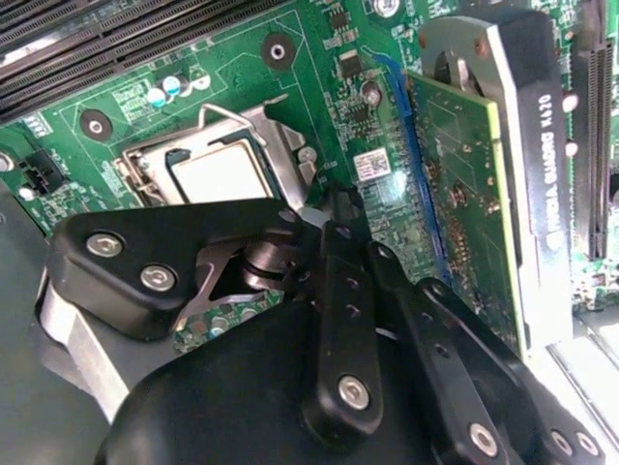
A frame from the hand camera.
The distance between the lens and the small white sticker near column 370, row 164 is 15 cm.
